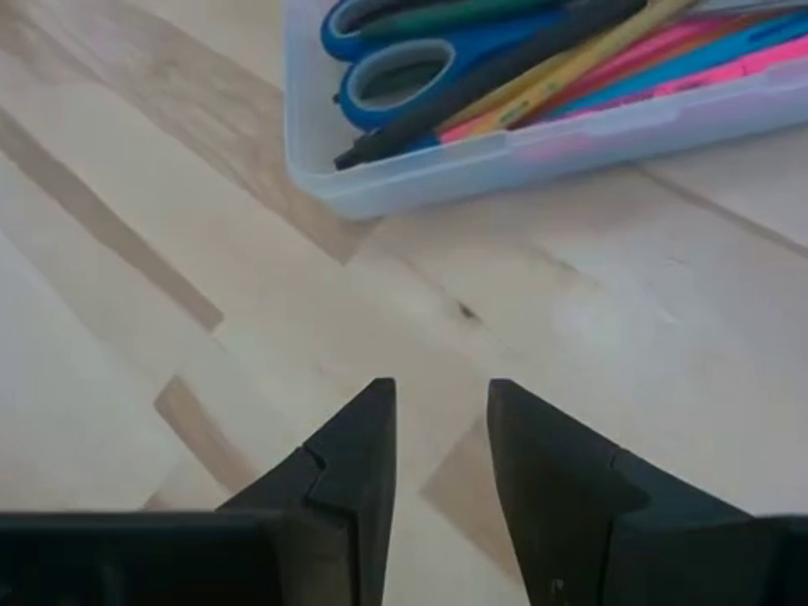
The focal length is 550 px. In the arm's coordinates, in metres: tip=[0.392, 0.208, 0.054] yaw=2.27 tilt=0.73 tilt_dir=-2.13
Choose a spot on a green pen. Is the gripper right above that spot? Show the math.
Green pen: pixel (429, 26)
Where the gripper would land: (483, 432)
Error right in the image ≈ -0.011 m
Error up in the image ≈ 0.149 m
Image right, in the arm's axes = (cos(yaw), sin(yaw)) = (cos(2.27), sin(2.27)) = (-0.644, 0.765)
Image up, in the arm's axes = (-sin(yaw), cos(yaw)) = (-0.765, -0.644)
Move = error right * image right + error up * image up = -0.011 * (-0.644, 0.765) + 0.149 * (-0.765, -0.644) = (-0.107, -0.104) m
Goal = tip + move = (0.392, 0.208) + (-0.107, -0.104) = (0.285, 0.104) m
Length of the move = sqrt((-0.107)^2 + (-0.104)^2) = 0.149 m
Lined up (within 0.02 m)? 0.149 >= 0.02, so no
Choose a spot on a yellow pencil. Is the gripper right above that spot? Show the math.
Yellow pencil: pixel (545, 91)
Where the gripper would land: (483, 432)
Error right in the image ≈ 0.029 m
Error up in the image ≈ 0.112 m
Image right, in the arm's axes = (cos(yaw), sin(yaw)) = (cos(2.27), sin(2.27)) = (-0.644, 0.765)
Image up, in the arm's axes = (-sin(yaw), cos(yaw)) = (-0.765, -0.644)
Move = error right * image right + error up * image up = 0.029 * (-0.644, 0.765) + 0.112 * (-0.765, -0.644) = (-0.104, -0.050) m
Goal = tip + move = (0.392, 0.208) + (-0.104, -0.050) = (0.288, 0.158) m
Length of the move = sqrt((-0.104)^2 + (-0.050)^2) = 0.115 m
Lined up (within 0.02 m)? 0.115 >= 0.02, so no
